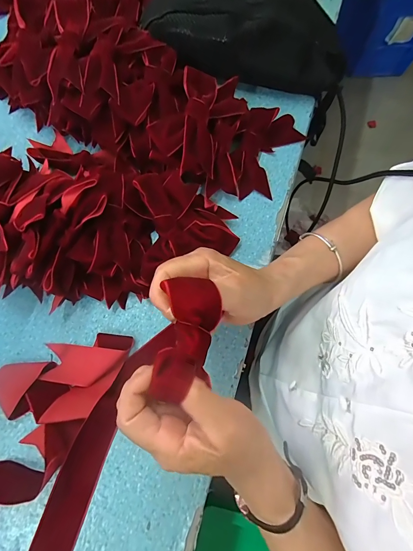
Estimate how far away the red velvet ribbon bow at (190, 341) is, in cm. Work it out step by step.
Edges: (194, 277), (178, 405)
Physical span: about 9.6 cm
Span in pixels = sqrt((194 - 178)^2 + (405 - 277)^2) = 129 px
Focal length: about 300 px
Distance = focal length * physical span / span in pixels = 300 * 9.6 / 129 = 22.3 cm
